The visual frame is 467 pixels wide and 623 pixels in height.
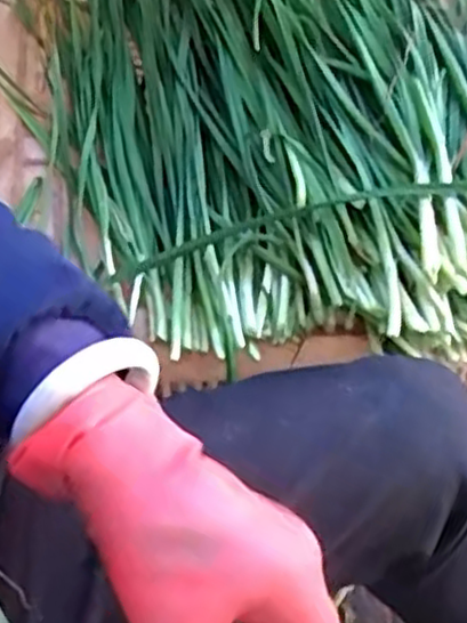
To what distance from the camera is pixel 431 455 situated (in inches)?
17.45

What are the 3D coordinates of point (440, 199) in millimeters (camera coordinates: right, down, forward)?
(120, -65, 481)

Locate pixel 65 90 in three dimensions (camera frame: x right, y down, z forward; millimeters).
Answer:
(-118, -155, 598)

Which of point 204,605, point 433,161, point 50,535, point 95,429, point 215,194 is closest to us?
point 204,605

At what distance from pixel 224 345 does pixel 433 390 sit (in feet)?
0.427

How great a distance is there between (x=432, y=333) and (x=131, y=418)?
24.0cm

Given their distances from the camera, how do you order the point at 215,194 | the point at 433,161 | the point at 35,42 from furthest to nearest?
the point at 35,42 → the point at 215,194 → the point at 433,161

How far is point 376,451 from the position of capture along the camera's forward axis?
1.434ft

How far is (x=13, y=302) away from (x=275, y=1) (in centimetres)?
31.6

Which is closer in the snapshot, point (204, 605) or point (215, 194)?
point (204, 605)

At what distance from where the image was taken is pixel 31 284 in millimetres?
330

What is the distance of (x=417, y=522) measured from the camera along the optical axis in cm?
45.3

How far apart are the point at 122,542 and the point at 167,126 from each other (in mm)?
338

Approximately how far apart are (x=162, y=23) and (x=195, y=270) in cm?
18.8

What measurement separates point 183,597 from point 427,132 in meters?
0.312

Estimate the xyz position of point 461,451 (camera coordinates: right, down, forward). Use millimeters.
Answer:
(128, 79, 456)

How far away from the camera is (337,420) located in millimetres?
443

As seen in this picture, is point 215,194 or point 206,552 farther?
point 215,194

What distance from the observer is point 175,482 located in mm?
298

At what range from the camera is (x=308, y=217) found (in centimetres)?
50.0

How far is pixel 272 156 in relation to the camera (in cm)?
52.1

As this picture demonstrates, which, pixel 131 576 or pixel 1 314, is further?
pixel 1 314

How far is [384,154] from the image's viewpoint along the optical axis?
49.8cm
